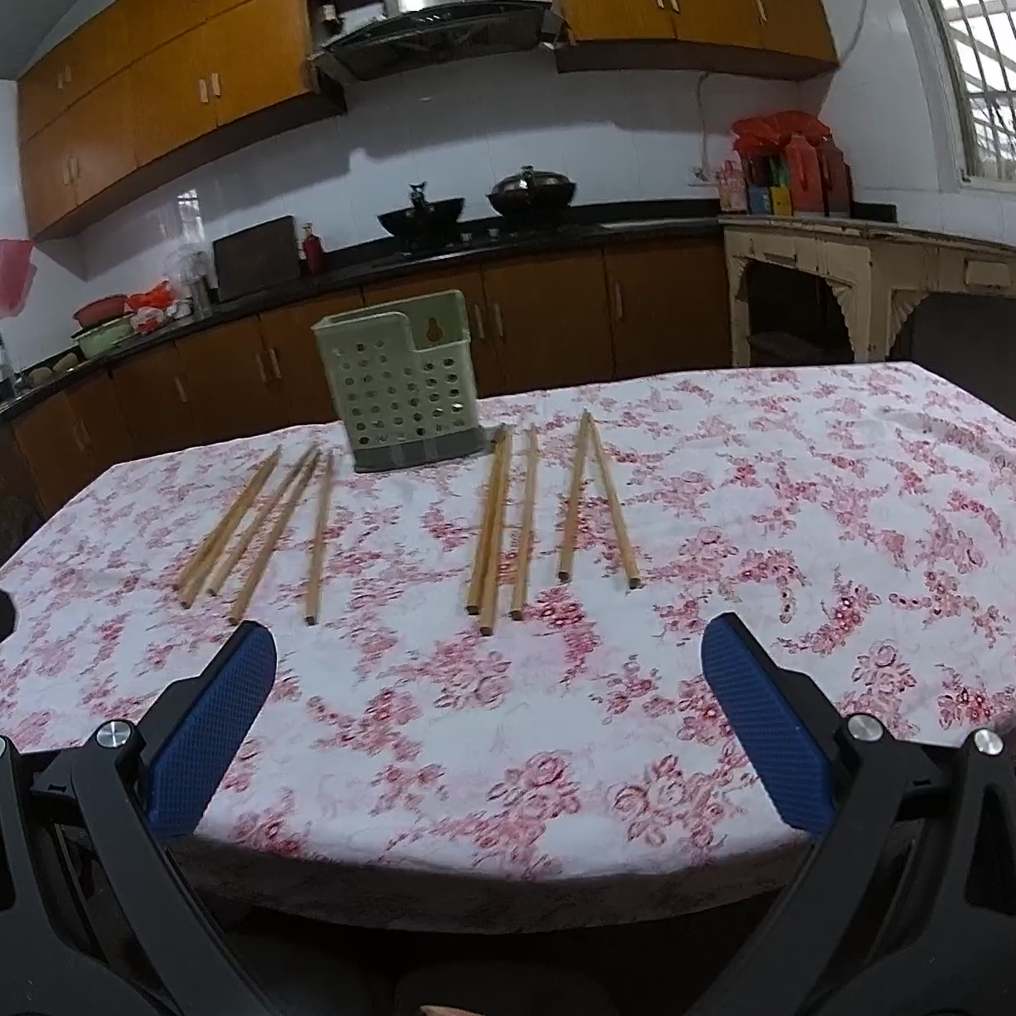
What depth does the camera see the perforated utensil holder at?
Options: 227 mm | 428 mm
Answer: 428 mm
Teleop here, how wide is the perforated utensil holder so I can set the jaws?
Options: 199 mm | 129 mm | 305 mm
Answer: 129 mm
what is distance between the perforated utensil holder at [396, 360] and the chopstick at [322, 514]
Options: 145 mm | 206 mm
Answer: 145 mm
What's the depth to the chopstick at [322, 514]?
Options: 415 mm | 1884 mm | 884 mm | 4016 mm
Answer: 415 mm
